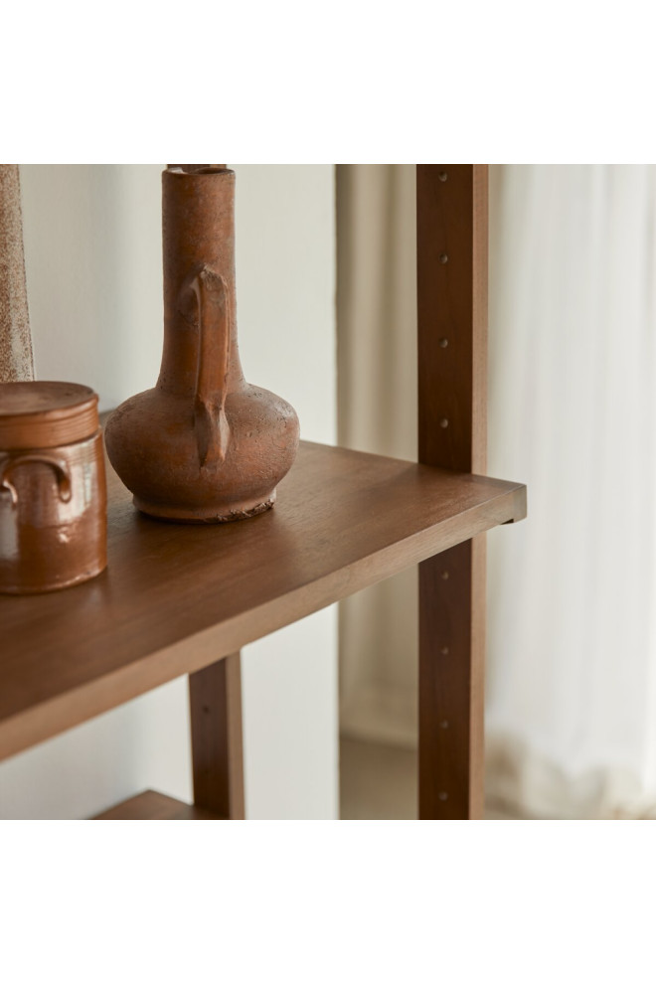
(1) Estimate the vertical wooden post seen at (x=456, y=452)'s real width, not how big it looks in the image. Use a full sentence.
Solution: Side to side, the width of the vertical wooden post seen at (x=456, y=452) is about 0.05 meters.
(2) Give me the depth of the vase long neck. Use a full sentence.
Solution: The vase long neck lies at roughly 1.32 meters from the camera.
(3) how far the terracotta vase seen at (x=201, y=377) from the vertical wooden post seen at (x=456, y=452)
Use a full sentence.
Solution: A string stretched from the terracotta vase seen at (x=201, y=377) to the vertical wooden post seen at (x=456, y=452) would measure 0.31 meters.
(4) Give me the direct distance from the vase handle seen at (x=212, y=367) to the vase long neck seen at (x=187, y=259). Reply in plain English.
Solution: Straight-line distance, the vase handle seen at (x=212, y=367) to the vase long neck seen at (x=187, y=259): 0.09 meters.
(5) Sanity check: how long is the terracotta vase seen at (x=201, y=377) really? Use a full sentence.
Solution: The longest side of the terracotta vase seen at (x=201, y=377) is approximately 0.26 meters.
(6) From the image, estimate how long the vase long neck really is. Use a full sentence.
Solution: The longest visible dimension of the vase long neck is 0.16 meters.
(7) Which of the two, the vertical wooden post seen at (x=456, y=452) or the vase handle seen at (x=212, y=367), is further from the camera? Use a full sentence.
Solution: Of the vertical wooden post seen at (x=456, y=452) and the vase handle seen at (x=212, y=367), the more distant from the viewpoint is the vertical wooden post.
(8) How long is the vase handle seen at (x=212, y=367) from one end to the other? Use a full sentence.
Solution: The maximum extent of the vase handle seen at (x=212, y=367) is roughly 0.14 meters.
